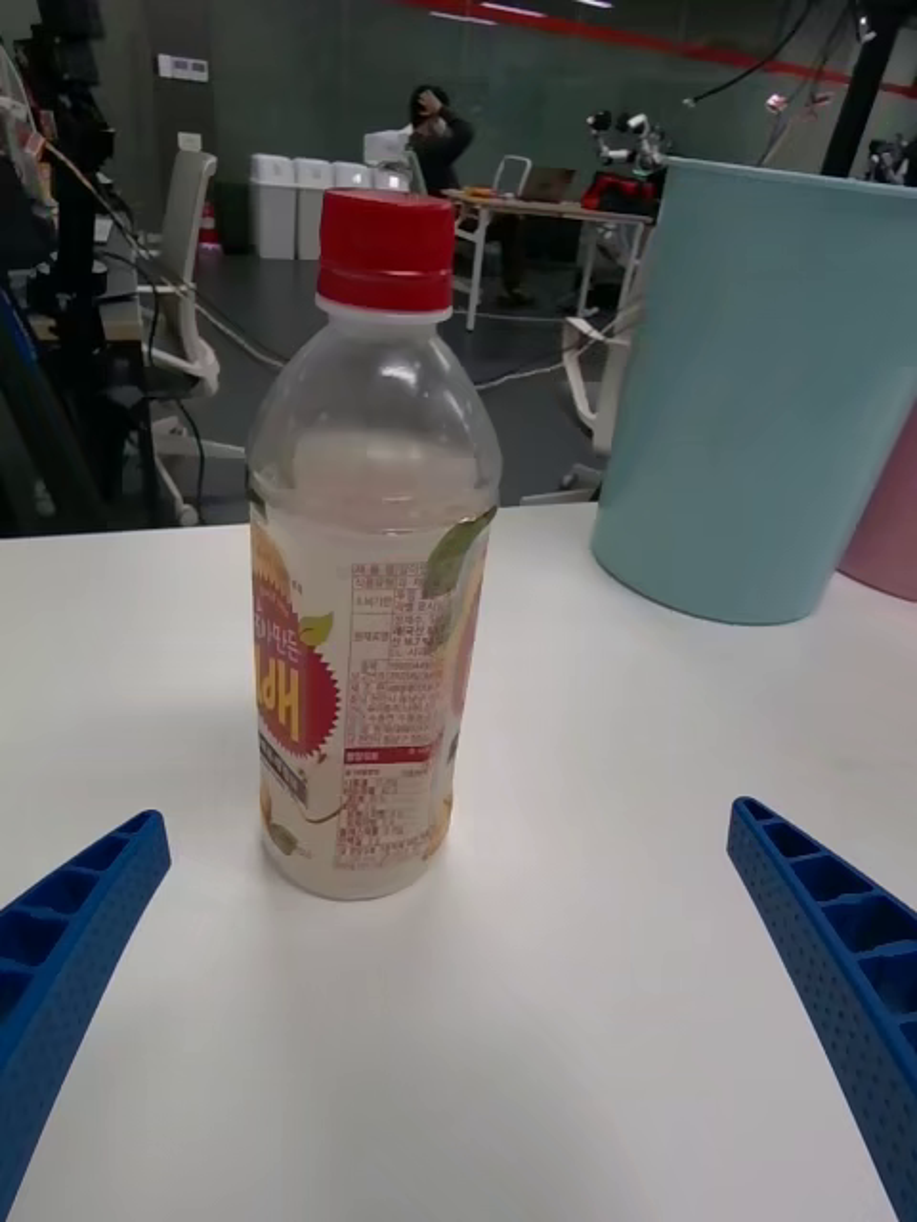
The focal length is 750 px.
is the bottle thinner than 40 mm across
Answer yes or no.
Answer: no
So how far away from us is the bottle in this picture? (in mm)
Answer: ~182 mm
